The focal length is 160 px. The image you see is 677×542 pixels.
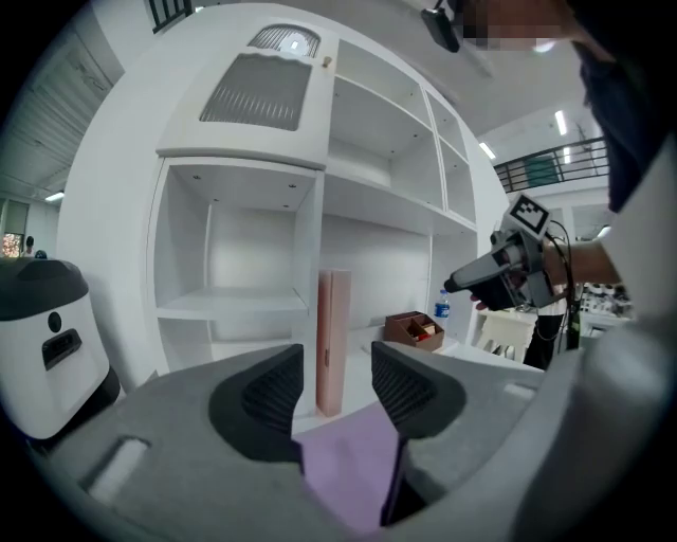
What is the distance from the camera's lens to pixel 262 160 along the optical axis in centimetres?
21.5

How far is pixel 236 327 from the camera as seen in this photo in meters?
0.449

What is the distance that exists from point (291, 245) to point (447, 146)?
703 millimetres

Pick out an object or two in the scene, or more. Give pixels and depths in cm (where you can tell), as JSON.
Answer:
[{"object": "purple folder", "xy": [354, 466]}, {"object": "pink book", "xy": [332, 340], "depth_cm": 27.1}]

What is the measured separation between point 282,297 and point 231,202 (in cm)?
28.7

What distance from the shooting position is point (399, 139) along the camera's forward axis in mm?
484

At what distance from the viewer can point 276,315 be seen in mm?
242

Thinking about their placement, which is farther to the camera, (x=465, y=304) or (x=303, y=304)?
(x=465, y=304)

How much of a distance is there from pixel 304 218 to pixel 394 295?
55.6cm

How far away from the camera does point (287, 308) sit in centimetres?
25.6

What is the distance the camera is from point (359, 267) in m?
0.636

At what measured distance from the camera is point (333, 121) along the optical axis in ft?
1.393

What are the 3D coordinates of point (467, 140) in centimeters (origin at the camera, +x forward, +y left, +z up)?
(101.1, -119.3, 120.0)

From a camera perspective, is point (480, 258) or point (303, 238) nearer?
point (480, 258)

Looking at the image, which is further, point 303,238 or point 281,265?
point 281,265

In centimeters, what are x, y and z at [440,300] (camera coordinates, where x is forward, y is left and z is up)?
(61.1, -43.1, -13.7)

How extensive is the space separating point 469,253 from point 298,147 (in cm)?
75.4

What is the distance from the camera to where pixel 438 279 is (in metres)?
0.743
